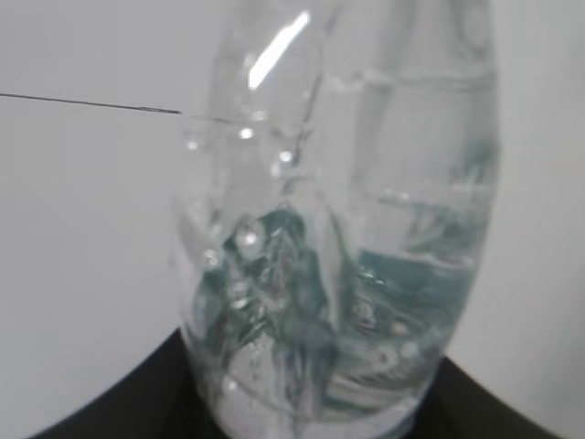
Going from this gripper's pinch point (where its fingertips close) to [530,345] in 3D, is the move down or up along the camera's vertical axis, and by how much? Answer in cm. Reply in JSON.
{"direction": "down", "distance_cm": 4.4}

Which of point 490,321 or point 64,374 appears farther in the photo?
point 64,374

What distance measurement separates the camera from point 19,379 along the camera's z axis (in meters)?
0.350

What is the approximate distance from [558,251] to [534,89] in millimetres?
97

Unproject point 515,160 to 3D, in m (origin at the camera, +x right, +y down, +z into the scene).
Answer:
(0.135, -0.027, 0.274)

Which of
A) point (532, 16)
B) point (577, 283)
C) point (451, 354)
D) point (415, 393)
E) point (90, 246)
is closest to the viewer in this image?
point (415, 393)

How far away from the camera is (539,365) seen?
0.769 ft

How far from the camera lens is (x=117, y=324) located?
1.228ft

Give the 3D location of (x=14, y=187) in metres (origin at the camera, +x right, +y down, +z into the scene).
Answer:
(-0.238, -0.015, 0.388)

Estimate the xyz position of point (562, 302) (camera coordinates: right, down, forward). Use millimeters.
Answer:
(133, 48, 224)

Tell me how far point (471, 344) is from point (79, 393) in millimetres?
293

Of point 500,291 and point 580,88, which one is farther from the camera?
point 500,291

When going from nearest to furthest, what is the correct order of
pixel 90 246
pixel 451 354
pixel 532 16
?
pixel 532 16 → pixel 451 354 → pixel 90 246

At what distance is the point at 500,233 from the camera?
0.924ft

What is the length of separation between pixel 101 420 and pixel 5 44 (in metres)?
0.439

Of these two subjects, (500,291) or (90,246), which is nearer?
(500,291)

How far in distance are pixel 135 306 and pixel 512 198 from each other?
298mm

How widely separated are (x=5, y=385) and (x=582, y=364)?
38.5 cm

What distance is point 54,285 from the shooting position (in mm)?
376

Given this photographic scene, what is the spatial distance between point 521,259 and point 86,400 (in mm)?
328

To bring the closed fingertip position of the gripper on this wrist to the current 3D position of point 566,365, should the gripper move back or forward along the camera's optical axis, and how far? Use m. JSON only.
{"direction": "forward", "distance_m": 0.096}

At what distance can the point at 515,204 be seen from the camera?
270 mm

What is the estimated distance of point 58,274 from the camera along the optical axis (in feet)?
1.244

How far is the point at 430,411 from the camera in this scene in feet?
0.248

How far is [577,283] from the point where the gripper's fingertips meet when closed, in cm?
16.4

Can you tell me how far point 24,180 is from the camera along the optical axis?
389 mm

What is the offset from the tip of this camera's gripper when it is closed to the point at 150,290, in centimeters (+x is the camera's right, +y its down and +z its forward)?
(-12.2, 4.1, 26.0)
